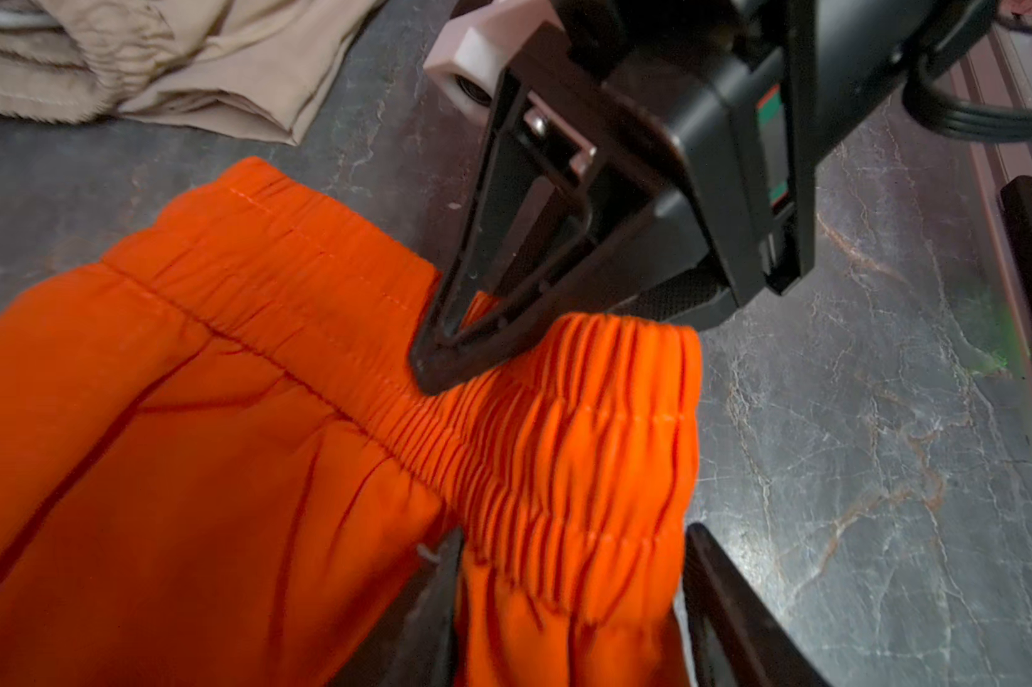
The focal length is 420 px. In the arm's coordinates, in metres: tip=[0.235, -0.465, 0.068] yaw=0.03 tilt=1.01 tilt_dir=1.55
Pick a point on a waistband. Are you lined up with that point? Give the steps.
Waistband: pixel (530, 403)
Going straight down, the gripper lands at: (570, 552)
Offset right in the picture: about -0.010 m
Offset up in the picture: about 0.023 m
Picture right, in the arm's axes = (cos(yaw), sin(yaw)) = (cos(0.03), sin(0.03)) = (1.000, 0.030)
Picture up, in the arm's axes = (-sin(yaw), cos(yaw)) = (-0.030, 1.000)
Move = offset right * picture right + offset up * picture up = -0.010 * (1.000, 0.030) + 0.023 * (-0.030, 1.000) = (-0.011, 0.023) m
New position = tip + move = (0.235, -0.465) + (-0.011, 0.023) = (0.224, -0.442) m
Length of the move = sqrt((-0.011)^2 + 0.023^2) = 0.025 m
Lined up (within 0.02 m)? 0.025 >= 0.02, so no
